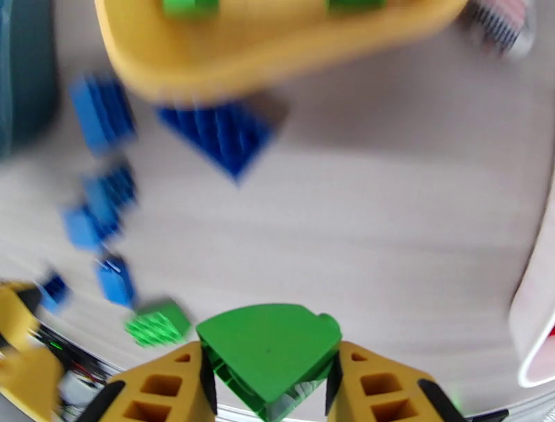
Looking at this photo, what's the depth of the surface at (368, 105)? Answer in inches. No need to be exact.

6 in

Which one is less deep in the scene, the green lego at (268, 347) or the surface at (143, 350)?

the green lego at (268, 347)

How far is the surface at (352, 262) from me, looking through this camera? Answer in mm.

179 mm

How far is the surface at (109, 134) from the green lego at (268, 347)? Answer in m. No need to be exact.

0.15 m

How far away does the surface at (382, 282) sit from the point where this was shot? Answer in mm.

179 mm

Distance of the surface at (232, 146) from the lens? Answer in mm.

147 mm

